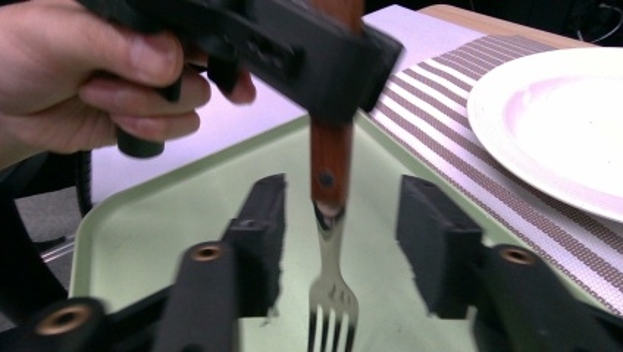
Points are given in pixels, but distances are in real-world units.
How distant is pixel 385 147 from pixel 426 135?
0.138 ft

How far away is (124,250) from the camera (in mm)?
251

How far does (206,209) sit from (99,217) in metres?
0.09

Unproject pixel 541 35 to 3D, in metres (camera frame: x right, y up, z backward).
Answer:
(0.282, 0.172, -0.388)

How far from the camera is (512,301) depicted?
0.187ft

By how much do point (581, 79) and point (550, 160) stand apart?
10.3 centimetres

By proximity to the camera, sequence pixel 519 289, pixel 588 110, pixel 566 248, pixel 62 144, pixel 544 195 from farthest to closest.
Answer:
pixel 588 110, pixel 544 195, pixel 566 248, pixel 62 144, pixel 519 289

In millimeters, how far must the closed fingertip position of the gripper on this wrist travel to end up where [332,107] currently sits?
35

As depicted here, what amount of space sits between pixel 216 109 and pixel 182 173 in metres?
0.12

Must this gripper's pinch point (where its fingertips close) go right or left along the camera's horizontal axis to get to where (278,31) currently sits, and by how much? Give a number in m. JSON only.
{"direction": "left", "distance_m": 0.018}

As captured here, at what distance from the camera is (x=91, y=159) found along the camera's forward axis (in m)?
0.36

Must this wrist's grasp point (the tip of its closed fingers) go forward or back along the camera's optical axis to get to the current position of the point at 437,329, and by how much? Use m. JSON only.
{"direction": "forward", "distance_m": 0.063}

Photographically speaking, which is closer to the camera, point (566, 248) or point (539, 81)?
point (566, 248)

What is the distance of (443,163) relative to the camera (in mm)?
264

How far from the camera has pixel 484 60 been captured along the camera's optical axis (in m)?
0.37

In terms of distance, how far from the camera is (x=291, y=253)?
22.6cm

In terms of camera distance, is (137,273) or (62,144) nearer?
(62,144)

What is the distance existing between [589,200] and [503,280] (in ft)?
0.57

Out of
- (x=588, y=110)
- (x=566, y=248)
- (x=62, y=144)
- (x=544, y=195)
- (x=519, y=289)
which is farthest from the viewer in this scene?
(x=588, y=110)

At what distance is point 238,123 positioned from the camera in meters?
0.36

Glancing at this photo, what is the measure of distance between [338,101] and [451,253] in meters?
0.05

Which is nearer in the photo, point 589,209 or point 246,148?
point 589,209

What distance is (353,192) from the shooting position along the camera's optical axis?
25.5 centimetres

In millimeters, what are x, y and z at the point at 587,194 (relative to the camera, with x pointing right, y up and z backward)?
(167, -11, -191)

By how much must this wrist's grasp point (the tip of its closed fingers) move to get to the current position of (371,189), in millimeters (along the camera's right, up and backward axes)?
(39, -5, -142)

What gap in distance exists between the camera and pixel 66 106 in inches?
6.49

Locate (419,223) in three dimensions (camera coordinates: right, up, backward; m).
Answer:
(0.029, -0.013, -0.086)
